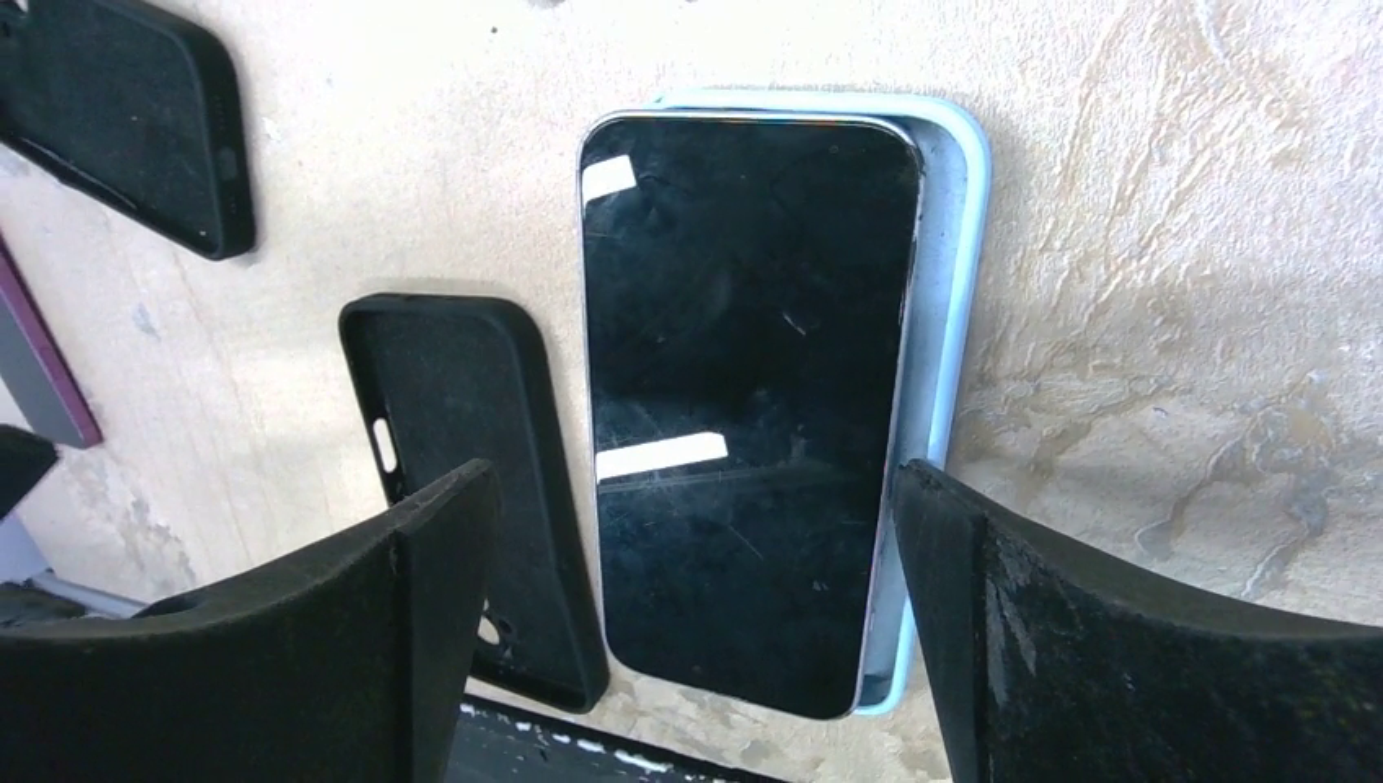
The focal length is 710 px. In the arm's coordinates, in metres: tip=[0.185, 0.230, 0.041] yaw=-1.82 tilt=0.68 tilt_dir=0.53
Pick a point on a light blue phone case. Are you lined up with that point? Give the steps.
Light blue phone case: pixel (943, 129)
Spot straight below the gripper: (728, 447)
Error right in the image ≈ 0.036 m
Error up in the image ≈ 0.068 m
Image right, in the arm's axes = (cos(yaw), sin(yaw)) = (cos(-1.82), sin(-1.82)) = (-0.247, -0.969)
Image up, in the arm's axes = (-sin(yaw), cos(yaw)) = (0.969, -0.247)
Move = error right × image right + error up × image up = 0.036 × (-0.247, -0.969) + 0.068 × (0.969, -0.247) = (0.057, -0.052) m
Goal = tip + move = (0.185, 0.230) + (0.057, -0.052) = (0.242, 0.178) m
Length of the move = √(0.057² + (-0.052)²) = 0.077 m
Lined up (within 0.02 m)? 0.077 ≥ 0.02, so no
